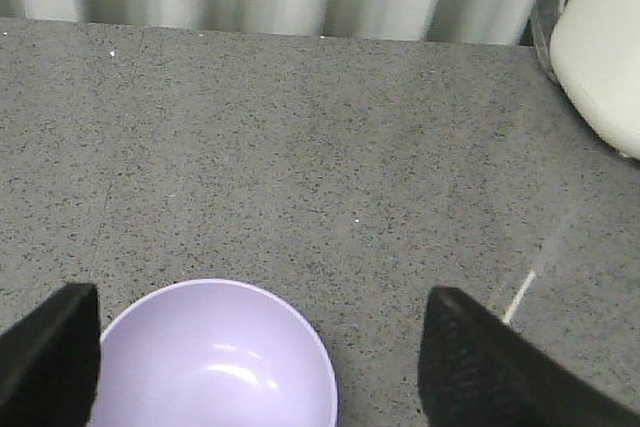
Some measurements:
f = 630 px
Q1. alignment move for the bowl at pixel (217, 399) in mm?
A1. Left by 25 millimetres, down by 186 millimetres.

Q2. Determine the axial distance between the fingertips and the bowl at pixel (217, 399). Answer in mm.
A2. 199 millimetres.

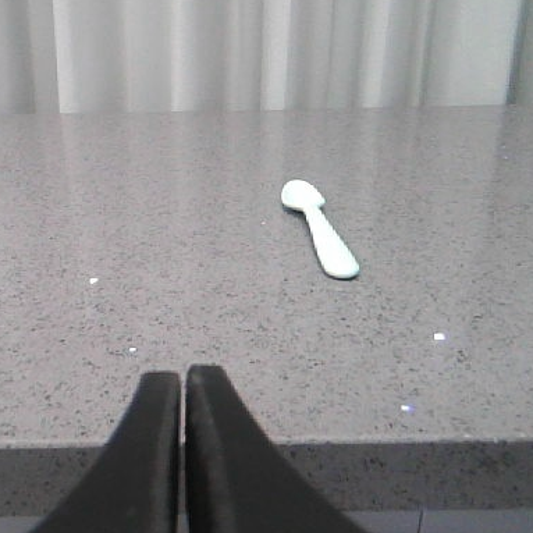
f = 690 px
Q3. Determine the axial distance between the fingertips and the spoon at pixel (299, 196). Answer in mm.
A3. 408 millimetres.

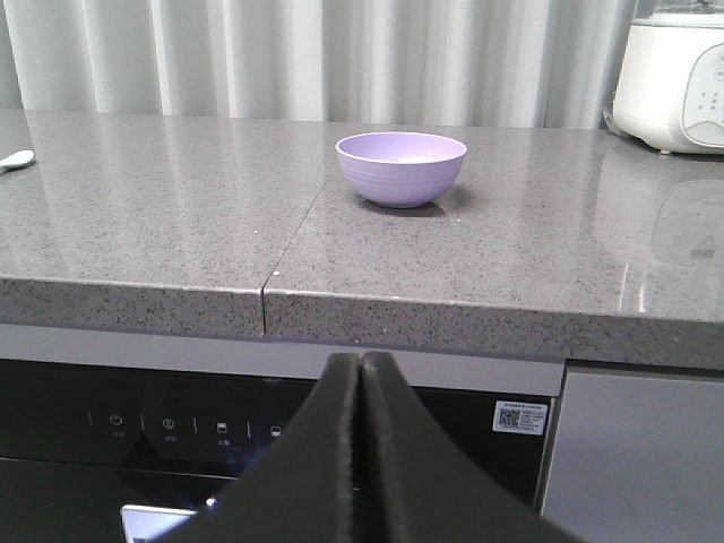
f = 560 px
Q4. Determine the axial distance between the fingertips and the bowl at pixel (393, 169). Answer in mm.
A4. 412 millimetres.

